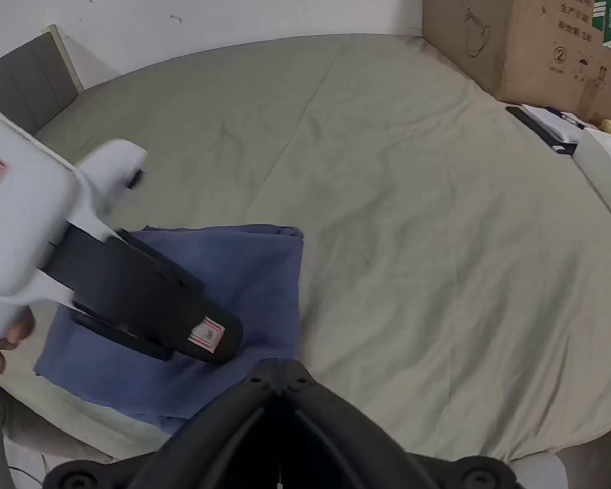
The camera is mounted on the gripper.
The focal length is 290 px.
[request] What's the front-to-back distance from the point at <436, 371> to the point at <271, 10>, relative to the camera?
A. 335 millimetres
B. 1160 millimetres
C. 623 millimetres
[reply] C. 623 millimetres
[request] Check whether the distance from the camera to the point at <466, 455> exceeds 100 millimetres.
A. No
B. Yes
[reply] B. Yes
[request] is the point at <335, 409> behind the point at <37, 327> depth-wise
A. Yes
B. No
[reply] B. No
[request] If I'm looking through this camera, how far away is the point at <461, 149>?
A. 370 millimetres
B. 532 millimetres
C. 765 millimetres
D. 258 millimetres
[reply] A. 370 millimetres
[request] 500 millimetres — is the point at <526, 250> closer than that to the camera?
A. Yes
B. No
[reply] A. Yes
